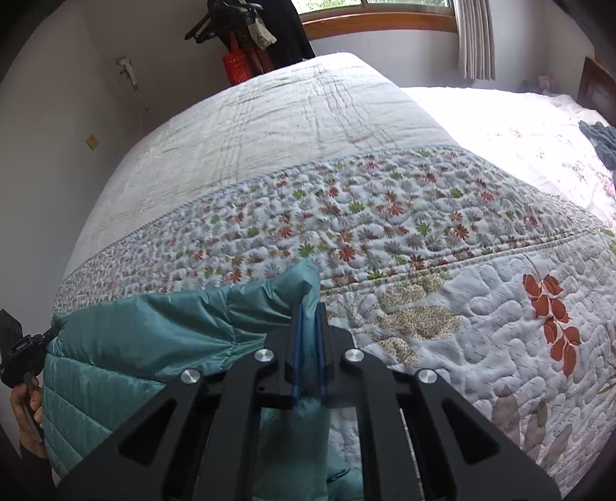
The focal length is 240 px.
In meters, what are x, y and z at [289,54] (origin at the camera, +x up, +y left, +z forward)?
(1.057, 0.101, 0.940)

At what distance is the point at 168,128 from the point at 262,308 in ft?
2.575

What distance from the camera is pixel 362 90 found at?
351 millimetres

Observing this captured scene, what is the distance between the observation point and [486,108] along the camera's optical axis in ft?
2.395

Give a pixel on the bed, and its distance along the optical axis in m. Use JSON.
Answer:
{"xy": [270, 116], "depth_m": 0.374}

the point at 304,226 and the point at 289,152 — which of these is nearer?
the point at 304,226

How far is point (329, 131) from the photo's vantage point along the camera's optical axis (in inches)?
11.36

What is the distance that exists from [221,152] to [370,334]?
347 mm

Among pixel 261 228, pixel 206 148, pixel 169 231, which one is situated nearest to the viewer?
pixel 261 228

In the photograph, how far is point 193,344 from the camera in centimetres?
15.8

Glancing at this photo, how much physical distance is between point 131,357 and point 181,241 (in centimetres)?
15.1

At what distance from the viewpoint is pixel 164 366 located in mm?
152

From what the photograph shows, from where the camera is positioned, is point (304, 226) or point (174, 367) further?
point (304, 226)

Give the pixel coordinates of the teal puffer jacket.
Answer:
(127, 343)

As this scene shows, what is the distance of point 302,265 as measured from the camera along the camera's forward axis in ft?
0.578

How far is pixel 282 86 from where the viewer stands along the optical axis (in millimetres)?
470

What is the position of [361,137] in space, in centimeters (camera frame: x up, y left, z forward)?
(14.3, -6.7, 26.7)

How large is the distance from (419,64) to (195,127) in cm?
157.2

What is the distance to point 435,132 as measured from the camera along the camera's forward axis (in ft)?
0.808
